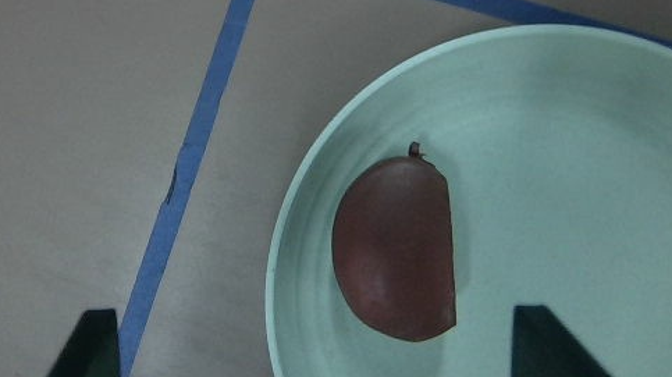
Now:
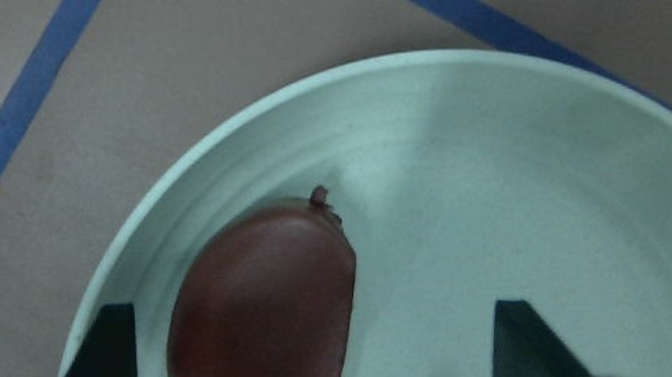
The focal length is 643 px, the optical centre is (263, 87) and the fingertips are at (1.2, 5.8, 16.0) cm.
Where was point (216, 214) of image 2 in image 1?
[346, 178]
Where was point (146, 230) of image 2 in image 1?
[303, 192]
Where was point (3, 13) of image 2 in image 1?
[175, 72]
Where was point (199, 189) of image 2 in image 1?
[332, 161]
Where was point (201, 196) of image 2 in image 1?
[334, 167]
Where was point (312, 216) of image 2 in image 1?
[412, 159]
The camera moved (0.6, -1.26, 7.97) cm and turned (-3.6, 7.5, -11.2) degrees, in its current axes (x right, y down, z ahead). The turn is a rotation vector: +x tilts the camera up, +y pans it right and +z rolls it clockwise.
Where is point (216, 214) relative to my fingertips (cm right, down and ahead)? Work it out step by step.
Same point in image 1: (346, 178)
Lens distortion: small
Without the rotation = (346, 178) rotated by (3.6, -7.5, 11.2) degrees = (247, 143)
Shift in y = 143 − 214 = -71 px
Pixels from centre = 143 − 87 = 56 px
Depth = (focal length × move down − pixels from centre × move ahead) / shift = (643 × (-1.26) − 56 × 7.97) / (-71) = (-810.18 − 446.32) / (-71) = -1256.5 / (-71) = 17.7 cm
Right of the camera = (x − centre x) × depth / focal length = (216 − 263) × 17.7 / 643 = -1.3 cm
Down from the camera = (y − centre y) × depth / focal length = (214 − 87) × 17.7 / 643 = 3.5 cm
From the fingertips = (right, down, depth) − fingertips = (-1.3, 3.5, 17.7) − (1.2, 5.8, 16.0) = (-2.5, -2.3, 1.7) cm
Would the fingertips close on that exact spot? no
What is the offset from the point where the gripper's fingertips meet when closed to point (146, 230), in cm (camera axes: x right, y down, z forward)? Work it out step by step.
Same point in image 1: (303, 192)
Lens distortion: small
Without the rotation = (303, 192) rotated by (3.6, -7.5, 11.2) degrees = (202, 149)
Shift in y = 149 − 230 = -81 px
Pixels from centre = 149 − 87 = 62 px
Depth = (focal length × move down − pixels from centre × move ahead) / shift = (643 × (-1.26) − 62 × 7.97) / (-81) = (-810.18 − 494.14) / (-81) = -1304.32 / (-81) = 16.1 cm
Right of the camera = (x − centre x) × depth / focal length = (146 − 263) × 16.1 / 643 = -2.9 cm
Down from the camera = (y − centre y) × depth / focal length = (230 − 87) × 16.1 / 643 = 3.6 cm
From the fingertips = (right, down, depth) − fingertips = (-2.9, 3.6, 16.1) − (1.2, 5.8, 16.0) = (-4.1, -2.2, 0.1) cm
Would the fingertips close on that exact spot? no
